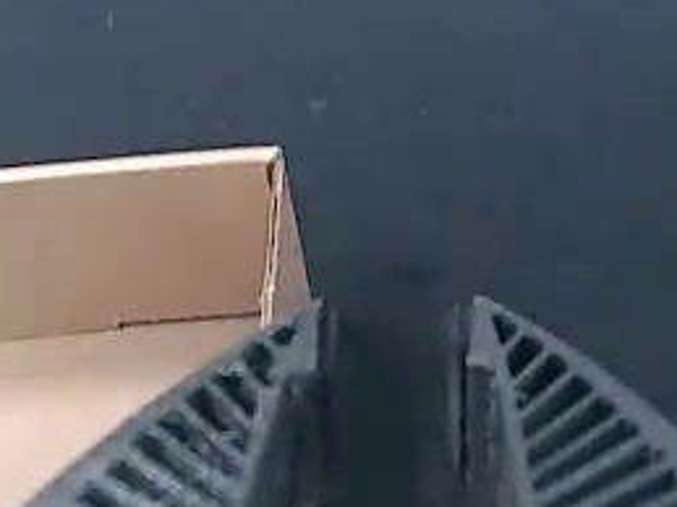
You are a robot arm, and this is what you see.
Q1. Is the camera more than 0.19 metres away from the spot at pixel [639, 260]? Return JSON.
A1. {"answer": true}

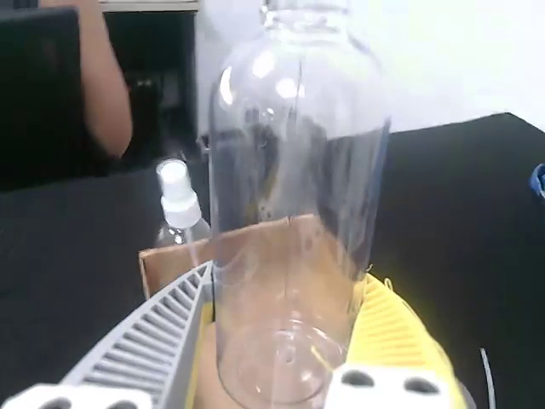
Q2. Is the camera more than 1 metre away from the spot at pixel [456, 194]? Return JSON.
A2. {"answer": false}

